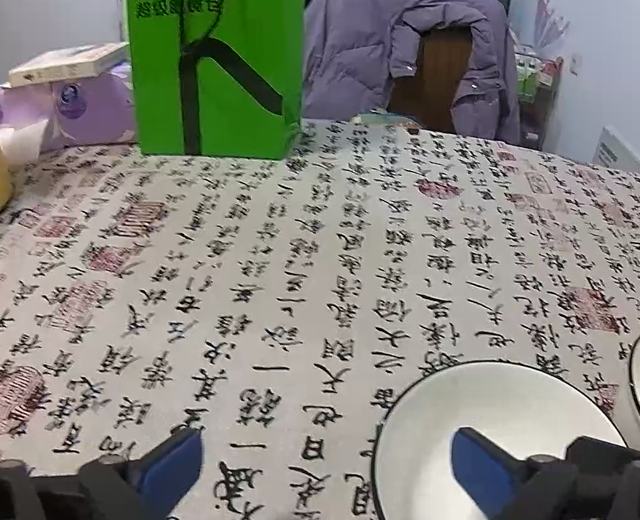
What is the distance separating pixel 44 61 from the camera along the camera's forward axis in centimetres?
47.4

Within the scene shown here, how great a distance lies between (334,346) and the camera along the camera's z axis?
28.2 centimetres

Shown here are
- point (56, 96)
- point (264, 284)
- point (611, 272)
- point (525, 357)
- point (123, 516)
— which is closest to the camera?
point (123, 516)

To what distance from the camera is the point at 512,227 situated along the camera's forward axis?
1.328ft

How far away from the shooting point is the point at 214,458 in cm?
21.6

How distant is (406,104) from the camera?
106.9 centimetres

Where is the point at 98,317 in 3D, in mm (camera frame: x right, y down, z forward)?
(-151, 36, 294)

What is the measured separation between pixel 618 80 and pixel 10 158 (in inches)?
61.91

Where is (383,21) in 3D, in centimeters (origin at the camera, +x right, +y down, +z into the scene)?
(14.4, -56.4, 99.6)

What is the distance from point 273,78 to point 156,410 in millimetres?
337

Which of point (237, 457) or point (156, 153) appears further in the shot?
point (156, 153)

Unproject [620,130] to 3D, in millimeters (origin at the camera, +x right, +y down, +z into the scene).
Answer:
(916, -431, 1203)

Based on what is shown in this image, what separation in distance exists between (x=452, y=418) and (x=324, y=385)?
0.086 meters

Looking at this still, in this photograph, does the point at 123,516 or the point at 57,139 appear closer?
the point at 123,516

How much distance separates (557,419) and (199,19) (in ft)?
1.471

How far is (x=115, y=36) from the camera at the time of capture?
2.378m

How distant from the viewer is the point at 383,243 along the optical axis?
0.373 meters

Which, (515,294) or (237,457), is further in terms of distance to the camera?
(515,294)

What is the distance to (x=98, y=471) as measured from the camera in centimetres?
8.5

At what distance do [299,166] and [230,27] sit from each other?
0.162m

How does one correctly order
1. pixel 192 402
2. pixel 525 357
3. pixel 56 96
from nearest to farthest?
pixel 192 402
pixel 525 357
pixel 56 96

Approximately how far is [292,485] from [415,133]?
18.66 inches

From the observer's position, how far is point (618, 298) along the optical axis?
1.085 feet
